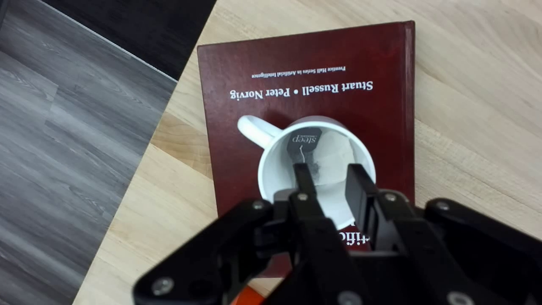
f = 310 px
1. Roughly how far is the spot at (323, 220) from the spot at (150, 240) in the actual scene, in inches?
13 inches
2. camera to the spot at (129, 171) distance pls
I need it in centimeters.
134 centimeters
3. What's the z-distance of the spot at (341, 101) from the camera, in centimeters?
29 centimeters
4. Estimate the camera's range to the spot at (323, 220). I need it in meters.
0.10 meters
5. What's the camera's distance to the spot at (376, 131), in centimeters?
29 centimeters
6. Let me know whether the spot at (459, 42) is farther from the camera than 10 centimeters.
Yep
